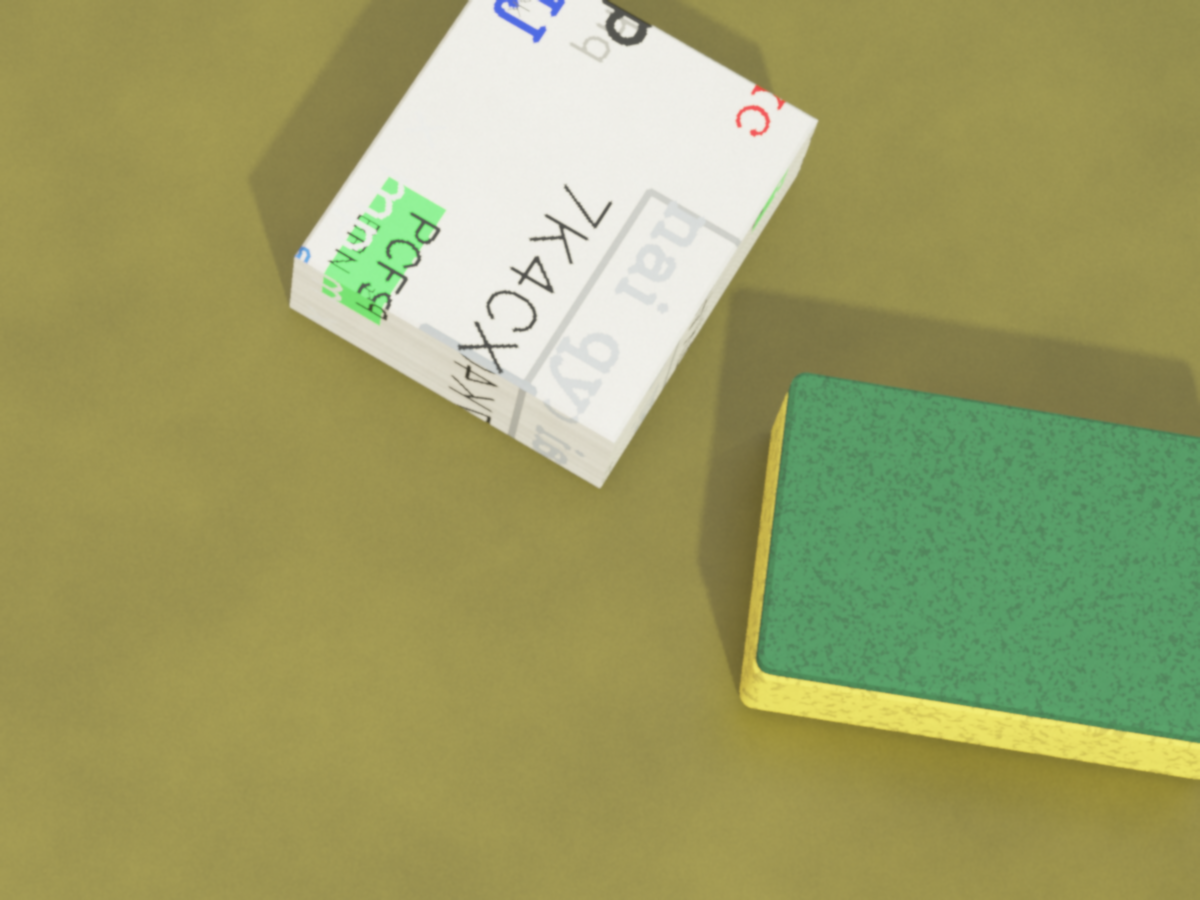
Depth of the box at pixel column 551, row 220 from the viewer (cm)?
~80.3cm
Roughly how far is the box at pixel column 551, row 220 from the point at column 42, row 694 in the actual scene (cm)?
~13.8cm
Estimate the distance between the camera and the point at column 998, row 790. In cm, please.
~79.9cm
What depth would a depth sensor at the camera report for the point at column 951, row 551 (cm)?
~78.5cm
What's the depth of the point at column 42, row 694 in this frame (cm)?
~78.4cm
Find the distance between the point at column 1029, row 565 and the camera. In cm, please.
~78.6cm
